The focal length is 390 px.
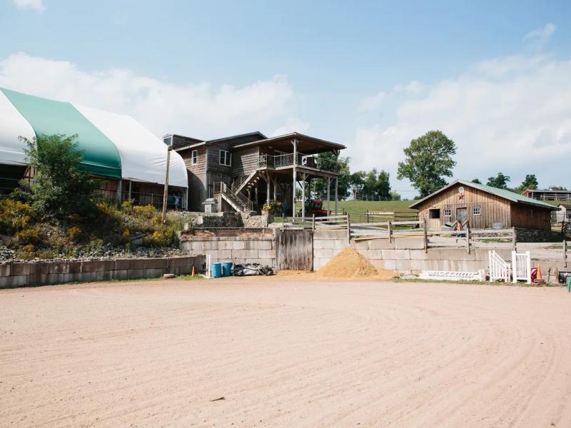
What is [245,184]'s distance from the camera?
31.2 metres

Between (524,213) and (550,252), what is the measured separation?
1569 centimetres

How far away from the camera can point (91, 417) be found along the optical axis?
3834 millimetres

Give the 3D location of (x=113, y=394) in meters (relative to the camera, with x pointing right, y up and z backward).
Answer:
(-1.94, -2.04, -4.38)

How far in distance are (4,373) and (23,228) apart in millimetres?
14302

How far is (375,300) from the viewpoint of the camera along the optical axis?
11.2 meters

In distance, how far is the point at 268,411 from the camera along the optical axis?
3.99 metres

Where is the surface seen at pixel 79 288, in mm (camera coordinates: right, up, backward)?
(-7656, -2775, -14447)

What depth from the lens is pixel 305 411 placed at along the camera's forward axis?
157 inches

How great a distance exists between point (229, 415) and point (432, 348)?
371 centimetres

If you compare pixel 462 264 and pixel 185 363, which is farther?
pixel 462 264

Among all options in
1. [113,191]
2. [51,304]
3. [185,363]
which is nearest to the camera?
[185,363]

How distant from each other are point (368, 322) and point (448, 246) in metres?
11.1

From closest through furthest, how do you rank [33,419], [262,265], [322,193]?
[33,419] < [262,265] < [322,193]

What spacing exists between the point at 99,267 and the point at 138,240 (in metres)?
3.81

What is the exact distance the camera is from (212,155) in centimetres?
3181

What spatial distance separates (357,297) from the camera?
12.1 m

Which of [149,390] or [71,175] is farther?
[71,175]

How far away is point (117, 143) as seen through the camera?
1073 inches

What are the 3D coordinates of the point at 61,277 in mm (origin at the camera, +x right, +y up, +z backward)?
(-9023, -2570, -15612)

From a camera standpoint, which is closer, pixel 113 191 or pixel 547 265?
pixel 547 265

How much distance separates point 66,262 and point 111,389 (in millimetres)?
13280

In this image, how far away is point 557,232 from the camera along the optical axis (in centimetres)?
3388
